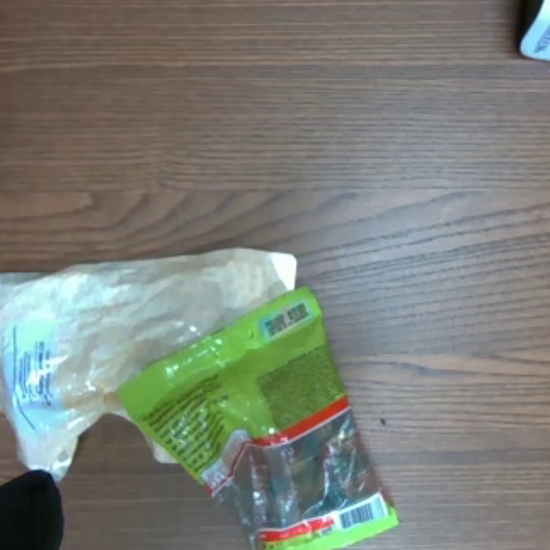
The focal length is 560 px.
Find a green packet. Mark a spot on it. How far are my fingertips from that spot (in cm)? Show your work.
Where the fingertips would meet: at (339, 504), depth ≈ 9.5 cm
Green packet: at (237, 402), depth ≈ 36.3 cm
Ahead = object depth − fingertip depth = 36.3 − 9.5 = 26.8 cm
Right of the fingertips ≈ -7.0 cm
Down from the fingertips ≈ 2.8 cm
Straight-line distance = √(ahead² + right² + down²) = √(26.8² + (-7.0)² + 2.8²) = 27.8 cm
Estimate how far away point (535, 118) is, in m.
0.410
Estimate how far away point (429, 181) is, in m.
0.406
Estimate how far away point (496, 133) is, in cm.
40.8
